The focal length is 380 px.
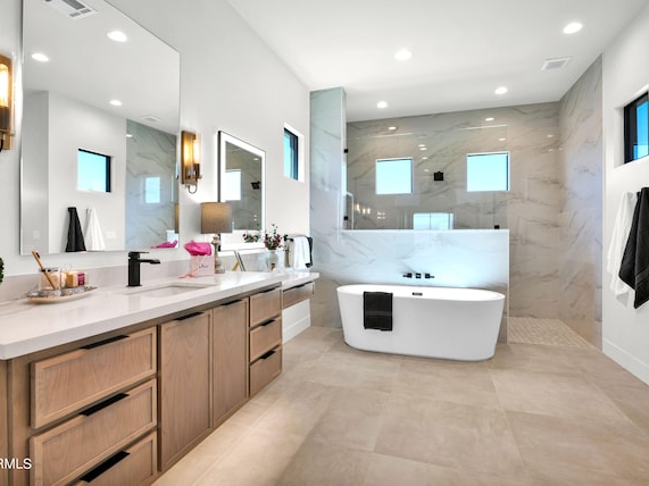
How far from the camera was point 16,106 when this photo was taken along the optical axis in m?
1.62

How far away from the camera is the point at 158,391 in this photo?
1.65 metres

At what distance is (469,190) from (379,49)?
2784mm

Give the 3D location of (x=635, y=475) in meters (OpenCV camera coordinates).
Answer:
(1.48, 1.11, 1.84)

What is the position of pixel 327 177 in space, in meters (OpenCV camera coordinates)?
(0.04, -0.83, 4.82)

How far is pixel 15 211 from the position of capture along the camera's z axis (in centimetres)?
160

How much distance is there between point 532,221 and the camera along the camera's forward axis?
5496mm

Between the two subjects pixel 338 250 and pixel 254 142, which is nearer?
pixel 254 142

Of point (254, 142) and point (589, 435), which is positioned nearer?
point (589, 435)

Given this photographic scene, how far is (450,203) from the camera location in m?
5.78

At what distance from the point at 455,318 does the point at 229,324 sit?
216 cm

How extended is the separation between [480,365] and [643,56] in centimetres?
285

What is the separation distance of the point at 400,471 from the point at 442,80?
14.0 ft

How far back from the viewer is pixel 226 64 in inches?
121

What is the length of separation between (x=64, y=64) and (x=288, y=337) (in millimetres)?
3115

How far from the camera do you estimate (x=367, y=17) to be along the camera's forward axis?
3261mm

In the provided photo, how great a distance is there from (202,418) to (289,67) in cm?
364

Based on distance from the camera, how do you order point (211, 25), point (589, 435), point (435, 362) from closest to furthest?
point (589, 435), point (211, 25), point (435, 362)

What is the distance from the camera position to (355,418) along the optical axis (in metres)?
2.37

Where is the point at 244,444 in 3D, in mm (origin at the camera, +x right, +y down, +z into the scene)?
(-435, 1100, 2045)

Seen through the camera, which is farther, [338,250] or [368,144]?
[368,144]

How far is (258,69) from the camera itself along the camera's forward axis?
11.8 ft

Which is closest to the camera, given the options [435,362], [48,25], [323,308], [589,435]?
[48,25]
